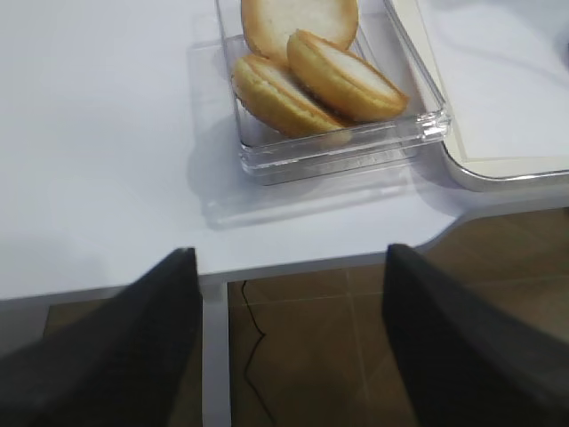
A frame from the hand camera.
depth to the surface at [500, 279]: 108.1 cm.
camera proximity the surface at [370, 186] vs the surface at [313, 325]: The surface at [370, 186].
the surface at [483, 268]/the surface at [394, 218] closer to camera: The surface at [394, 218].
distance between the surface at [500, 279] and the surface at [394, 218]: 93.1 cm.
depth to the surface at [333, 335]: 102.8 cm.
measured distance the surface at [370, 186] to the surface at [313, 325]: 80.5 cm.
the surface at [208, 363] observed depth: 97.5 cm.
